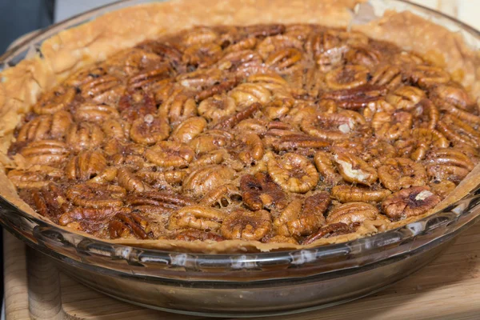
How long is the pecan half at (410, 202)? Answer in a sentence.
The longest visible dimension of the pecan half at (410, 202) is 2.8 centimeters.
What is the distance between the camera and the pecan half at (410, 202)? Answer in a sentence.
The pecan half at (410, 202) lies at roughly 41.9 centimeters from the camera.
